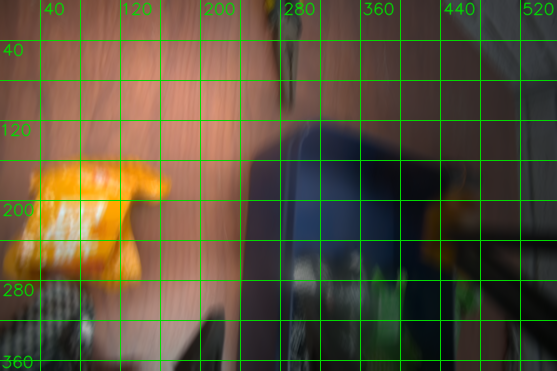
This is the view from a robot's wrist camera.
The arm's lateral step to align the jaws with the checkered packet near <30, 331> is 0.107 metres to the left.
